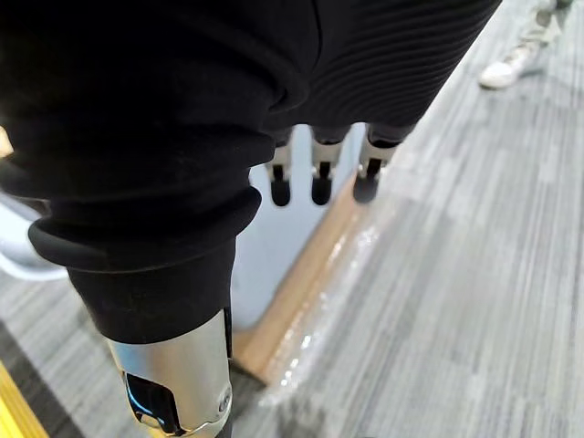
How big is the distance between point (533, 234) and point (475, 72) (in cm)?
70.1

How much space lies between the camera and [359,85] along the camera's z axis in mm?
76

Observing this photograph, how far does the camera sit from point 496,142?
80.3 centimetres

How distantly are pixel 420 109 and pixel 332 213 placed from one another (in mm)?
452

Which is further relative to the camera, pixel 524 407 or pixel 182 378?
pixel 524 407

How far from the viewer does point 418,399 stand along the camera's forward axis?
47.0 cm

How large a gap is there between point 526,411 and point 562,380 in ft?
0.298

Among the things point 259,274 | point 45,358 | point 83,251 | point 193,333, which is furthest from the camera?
point 45,358

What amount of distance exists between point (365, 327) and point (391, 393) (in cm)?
11.7

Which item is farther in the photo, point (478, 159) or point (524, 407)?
point (478, 159)

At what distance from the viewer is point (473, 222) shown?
25.97 inches

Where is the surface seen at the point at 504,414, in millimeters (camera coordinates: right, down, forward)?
(357, 302, 443)

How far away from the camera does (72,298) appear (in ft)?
2.152

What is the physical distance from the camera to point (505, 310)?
0.536m

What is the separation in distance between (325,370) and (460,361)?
242 millimetres

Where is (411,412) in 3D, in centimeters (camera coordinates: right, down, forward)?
(21.2, 30.6, 46.0)

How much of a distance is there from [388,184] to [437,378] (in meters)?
0.464

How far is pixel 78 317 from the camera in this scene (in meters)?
0.631

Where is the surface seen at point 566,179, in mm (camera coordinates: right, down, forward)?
(728, -132, 703)

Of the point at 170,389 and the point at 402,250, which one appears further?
the point at 402,250

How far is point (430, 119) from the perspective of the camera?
87.8 cm

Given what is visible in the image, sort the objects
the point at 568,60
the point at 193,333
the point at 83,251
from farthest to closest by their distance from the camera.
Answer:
the point at 568,60 → the point at 193,333 → the point at 83,251

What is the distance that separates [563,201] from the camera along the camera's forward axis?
2.185 feet
